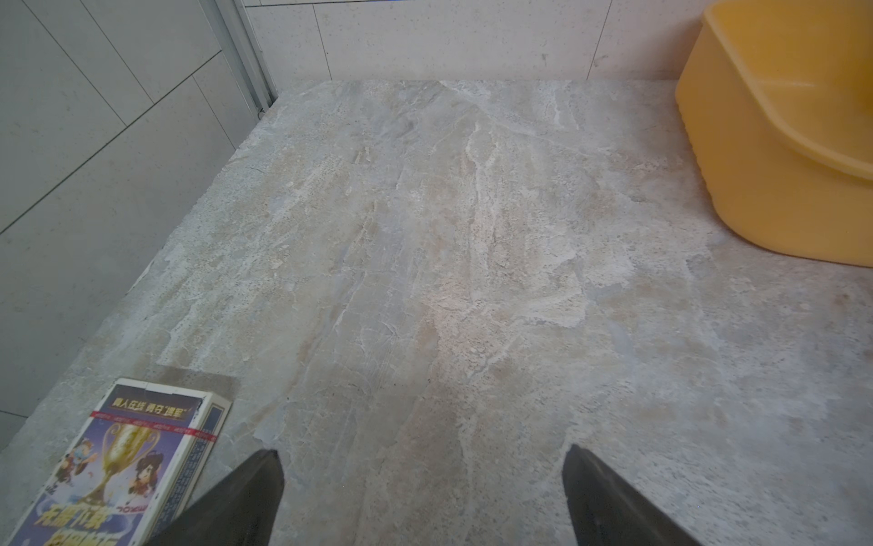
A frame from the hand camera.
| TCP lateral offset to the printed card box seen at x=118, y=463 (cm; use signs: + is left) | 14 |
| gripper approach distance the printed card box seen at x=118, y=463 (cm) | 3 |
